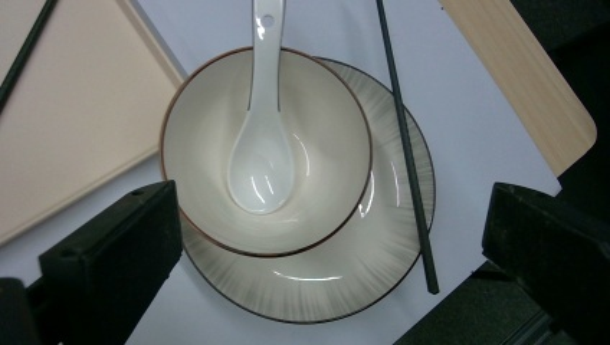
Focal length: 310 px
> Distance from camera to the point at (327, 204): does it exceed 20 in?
no
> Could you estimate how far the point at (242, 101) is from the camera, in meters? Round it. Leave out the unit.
0.19
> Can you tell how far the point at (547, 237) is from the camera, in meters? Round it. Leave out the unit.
0.07
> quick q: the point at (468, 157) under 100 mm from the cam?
no
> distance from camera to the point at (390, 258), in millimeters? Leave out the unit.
224
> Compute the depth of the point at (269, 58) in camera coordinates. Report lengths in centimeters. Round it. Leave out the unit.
17
